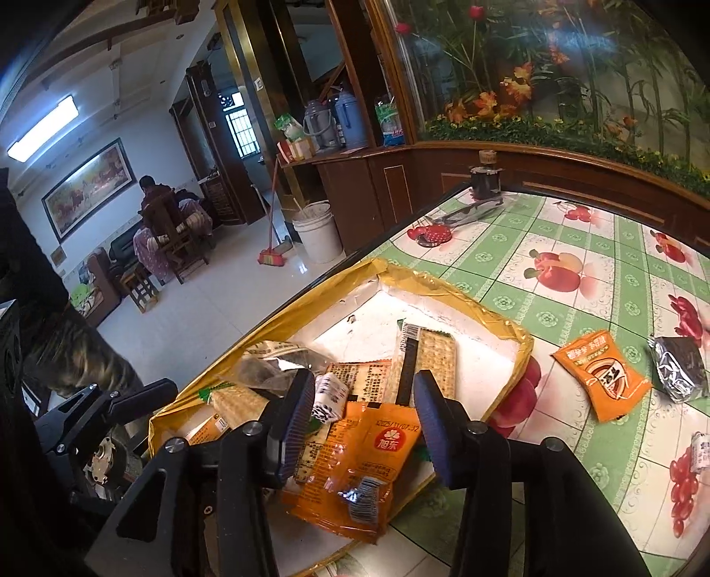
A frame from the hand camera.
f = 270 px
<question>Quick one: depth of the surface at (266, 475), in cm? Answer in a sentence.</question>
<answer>The distance between the lens and the surface at (266, 475) is 6.3 cm.</answer>
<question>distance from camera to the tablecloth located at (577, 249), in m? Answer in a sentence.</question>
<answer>The tablecloth located at (577, 249) lies at roughly 0.279 m from the camera.</answer>
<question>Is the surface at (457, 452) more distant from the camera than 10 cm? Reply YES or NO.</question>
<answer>NO</answer>
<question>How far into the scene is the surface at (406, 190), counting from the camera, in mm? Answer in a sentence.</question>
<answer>From the viewpoint of this photo, the surface at (406, 190) is 1334 mm away.</answer>
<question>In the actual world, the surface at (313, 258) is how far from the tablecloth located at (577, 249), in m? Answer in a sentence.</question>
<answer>A straight line from the surface at (313, 258) to the tablecloth located at (577, 249) would be 1.820 m long.</answer>
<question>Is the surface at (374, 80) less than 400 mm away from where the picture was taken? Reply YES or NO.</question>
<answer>NO</answer>
